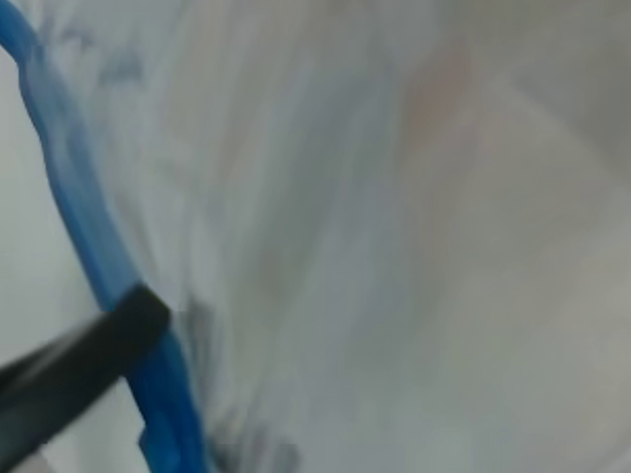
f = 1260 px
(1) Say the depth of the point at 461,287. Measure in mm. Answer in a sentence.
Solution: The estimated depth of the point at 461,287 from the camera is 318 mm.
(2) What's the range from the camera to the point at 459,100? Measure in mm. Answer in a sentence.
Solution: The estimated depth of the point at 459,100 from the camera is 321 mm.
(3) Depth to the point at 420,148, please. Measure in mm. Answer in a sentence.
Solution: The point at 420,148 lies at roughly 332 mm from the camera.
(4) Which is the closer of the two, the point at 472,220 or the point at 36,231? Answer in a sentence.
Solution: Checking the point at 472,220 against the point at 36,231, the one with less depth is the point at 472,220.
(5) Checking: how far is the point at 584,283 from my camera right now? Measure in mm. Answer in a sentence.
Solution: Measured from the camera, the point at 584,283 is 290 mm away.
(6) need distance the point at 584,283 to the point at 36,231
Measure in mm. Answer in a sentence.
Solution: The 3D distance between the point at 584,283 and the point at 36,231 comes to 470 mm.
